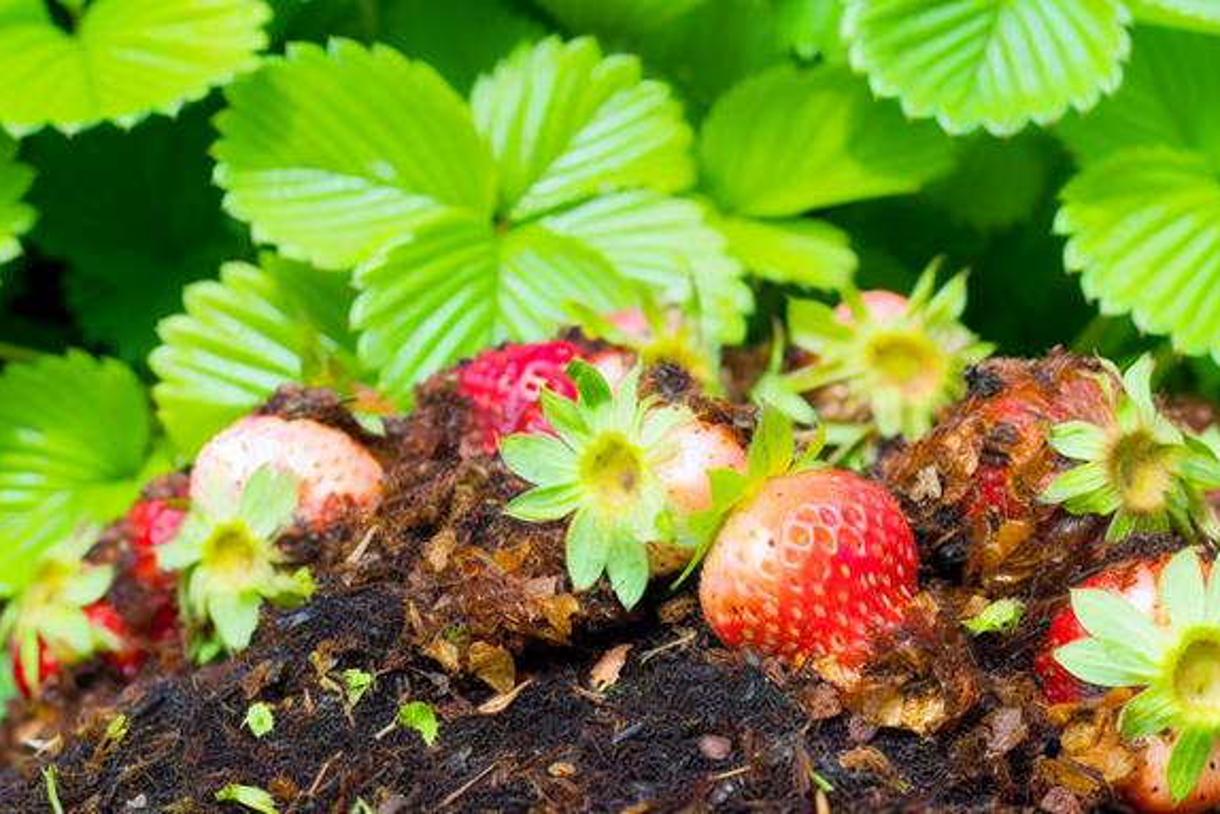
Q1. What width must the gripper clear to close on the red strawberry at (810, 568)?
[a] 1.2 inches
[b] 1.7 inches
A1. [a] 1.2 inches

Q2. Report the longest visible dimension of the green leafy strawberry top at (600, 477).
[a] 6.2 inches
[b] 13.4 inches
[c] 2.8 inches
[d] 1.3 inches
A2. [d] 1.3 inches

Q3. Estimate depth: the green leafy strawberry top at (600, 477).
[a] 16.6 inches
[b] 7.9 inches
A3. [a] 16.6 inches

Q4. In three-dimensional space, how far apart are the red strawberry at (810, 568) and the green strawberry leaf at (100, 52)?
[a] 1.8 inches
[b] 3.6 inches
[c] 7.1 inches
A4. [c] 7.1 inches

Q5. If I'm looking through this camera, how far away is the green strawberry leaf at (100, 52)?
[a] 10.7 inches
[b] 2.8 inches
[c] 5.5 inches
[d] 20.9 inches
A5. [d] 20.9 inches

Q6. What's the range from the camera to the red strawberry at (810, 568)?
[a] 29.2 inches
[b] 16.3 inches
A6. [b] 16.3 inches

